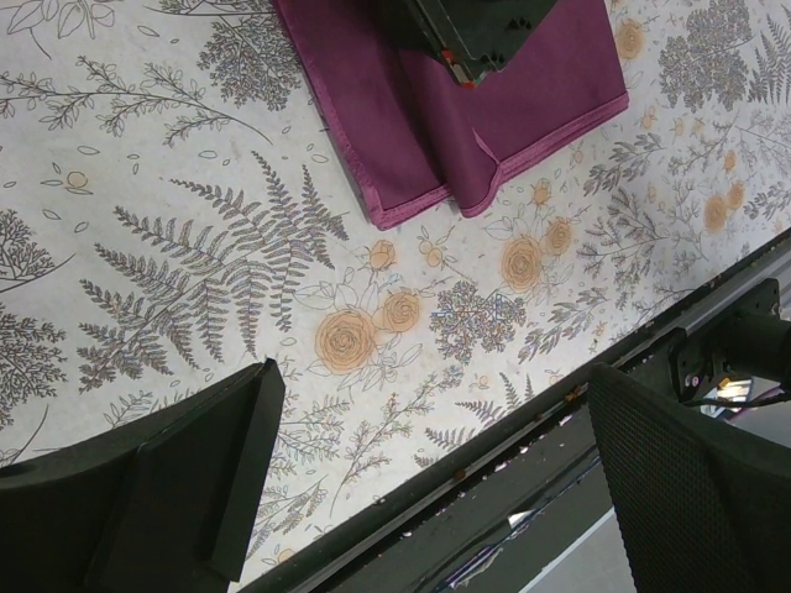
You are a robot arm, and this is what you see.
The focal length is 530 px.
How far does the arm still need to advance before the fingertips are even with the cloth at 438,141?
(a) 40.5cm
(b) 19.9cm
(b) 19.9cm
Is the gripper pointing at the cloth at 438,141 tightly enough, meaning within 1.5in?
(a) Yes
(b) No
(b) No
